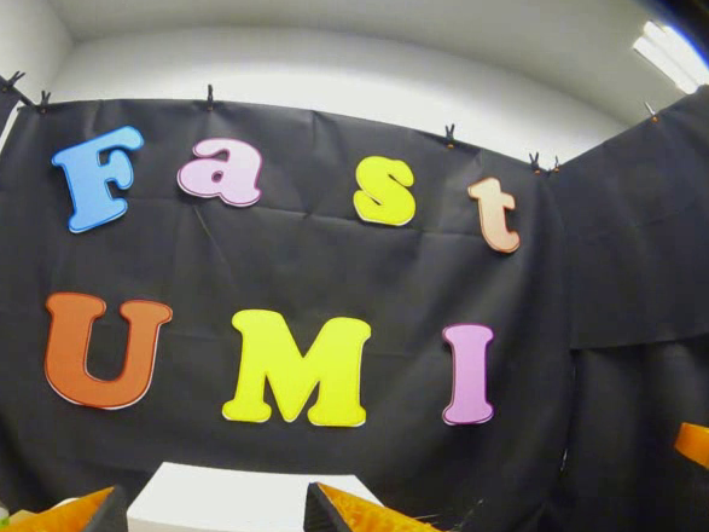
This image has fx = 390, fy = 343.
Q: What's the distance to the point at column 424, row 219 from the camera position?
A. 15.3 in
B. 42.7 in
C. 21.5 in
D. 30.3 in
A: B
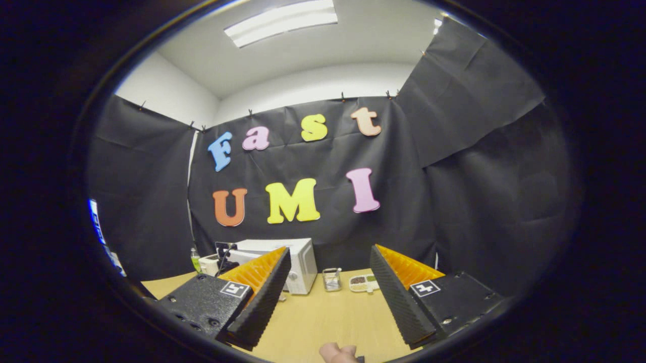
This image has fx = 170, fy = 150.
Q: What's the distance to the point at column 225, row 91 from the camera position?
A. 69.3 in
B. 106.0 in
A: A
